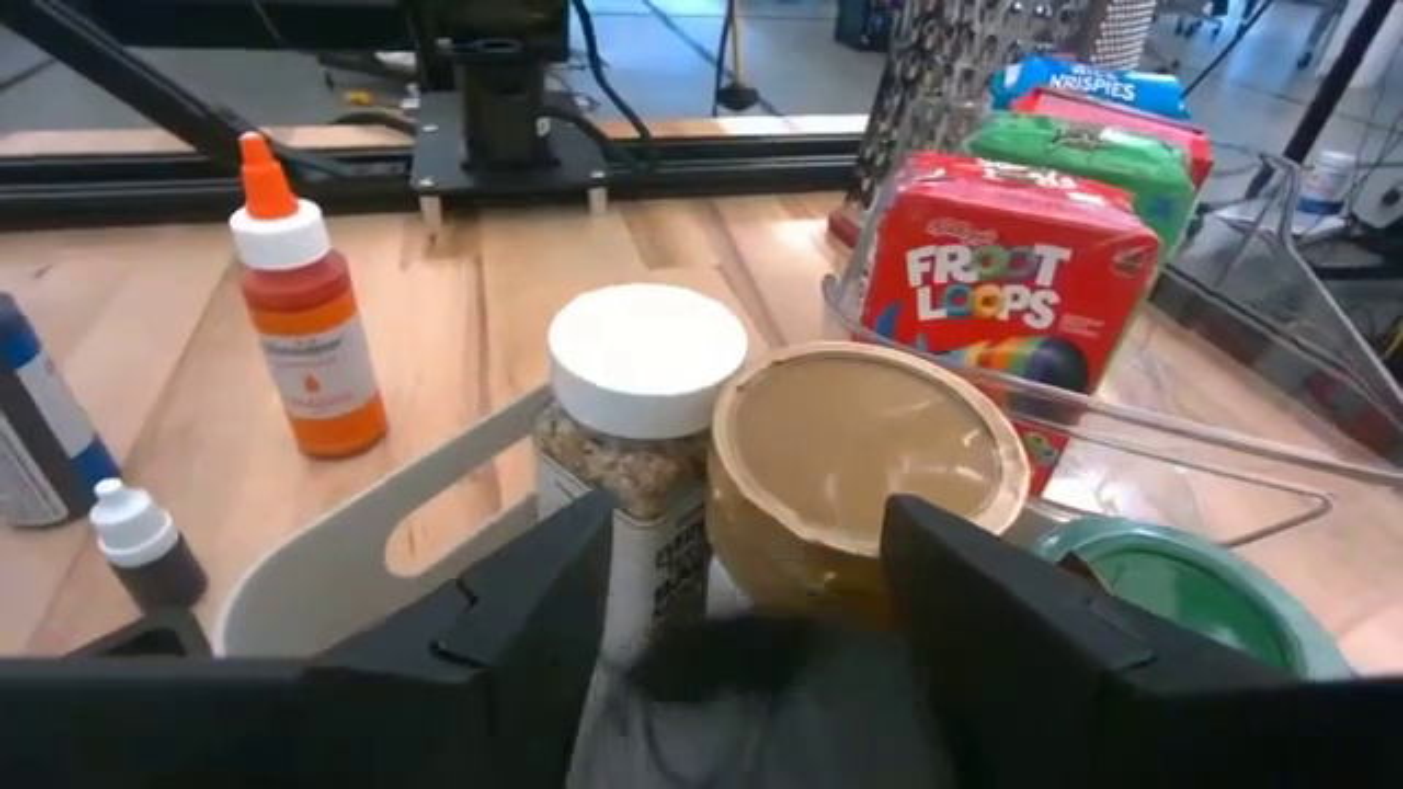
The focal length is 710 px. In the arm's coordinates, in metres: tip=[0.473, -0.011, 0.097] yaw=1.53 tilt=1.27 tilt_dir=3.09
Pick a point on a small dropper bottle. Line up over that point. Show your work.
Small dropper bottle: pixel (143, 546)
Where the gripper would land: (760, 555)
Offset right in the image ≈ -0.168 m
Offset up in the image ≈ 0.059 m
Image right, in the arm's axes = (cos(yaw), sin(yaw)) = (cos(1.53), sin(1.53)) = (0.041, 0.999)
Image up, in the arm's axes = (-sin(yaw), cos(yaw)) = (-0.999, 0.041)
Move = offset right × image right + offset up × image up = -0.168 × (0.041, 0.999) + 0.059 × (-0.999, 0.041) = (-0.066, -0.165) m
Target = tip + move = (0.473, -0.011) + (-0.066, -0.165) = (0.407, -0.176) m
Distance to move = √((-0.066)² + (-0.165)²) = 0.178 m
Lined up before moving (within 0.02 m)? 0.178 ≥ 0.02, so no
